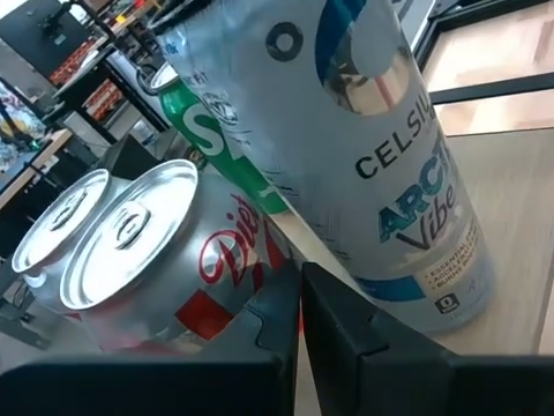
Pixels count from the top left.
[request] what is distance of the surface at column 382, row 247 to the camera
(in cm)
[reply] 12 cm
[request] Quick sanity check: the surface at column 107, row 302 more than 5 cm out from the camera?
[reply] yes
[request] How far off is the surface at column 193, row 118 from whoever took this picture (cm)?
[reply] 21 cm
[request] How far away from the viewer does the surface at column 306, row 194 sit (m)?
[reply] 0.11 m
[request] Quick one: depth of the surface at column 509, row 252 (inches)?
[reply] 7 in
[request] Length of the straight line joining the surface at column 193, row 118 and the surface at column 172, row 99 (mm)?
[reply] 16 mm
